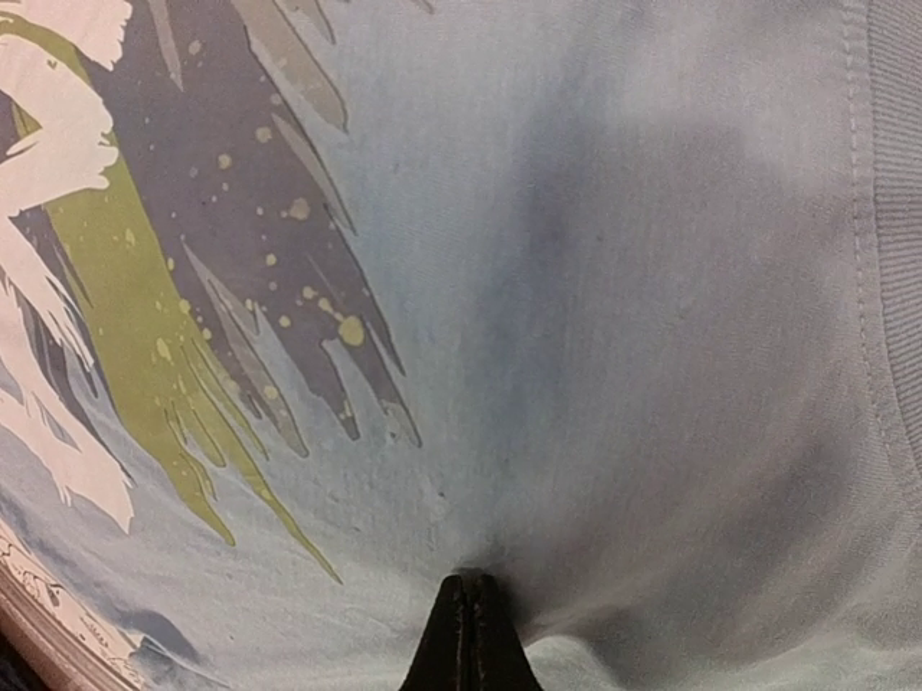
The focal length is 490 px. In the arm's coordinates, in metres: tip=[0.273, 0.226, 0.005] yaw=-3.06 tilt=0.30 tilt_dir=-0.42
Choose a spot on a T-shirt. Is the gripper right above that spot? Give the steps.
T-shirt: at (392, 294)
Spot straight below the gripper: (470, 593)
Gap right in the picture ≈ -0.012 m
Gap up in the picture ≈ 0.062 m
Picture right, in the arm's axes = (cos(yaw), sin(yaw)) = (cos(-3.06), sin(-3.06)) = (-0.997, -0.082)
Picture up, in the arm's axes = (-sin(yaw), cos(yaw)) = (0.082, -0.997)
Move = gap right · picture right + gap up · picture up = -0.012 · (-0.997, -0.082) + 0.062 · (0.082, -0.997) = (0.017, -0.061) m
Goal = tip + move = (0.273, 0.226) + (0.017, -0.061) = (0.290, 0.165) m
Distance to move = √(0.017² + (-0.061)²) = 0.063 m
Lined up (within 0.02 m)? 0.063 ≥ 0.02, so no
